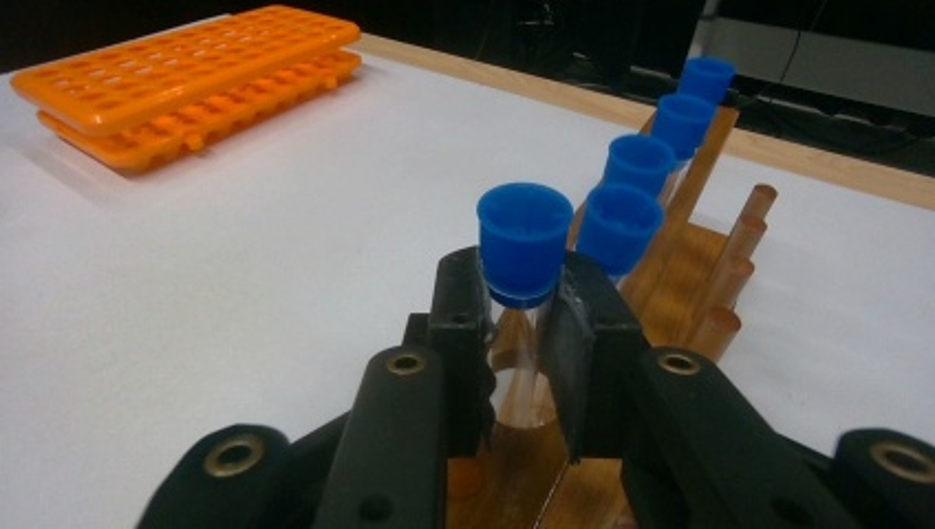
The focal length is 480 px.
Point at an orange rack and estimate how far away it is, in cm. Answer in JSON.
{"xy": [142, 100], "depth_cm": 32.2}
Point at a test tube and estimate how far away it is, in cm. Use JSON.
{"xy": [523, 210], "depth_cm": 8.1}
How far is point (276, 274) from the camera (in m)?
0.266
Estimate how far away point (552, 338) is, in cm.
8.8
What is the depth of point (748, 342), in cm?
23.3
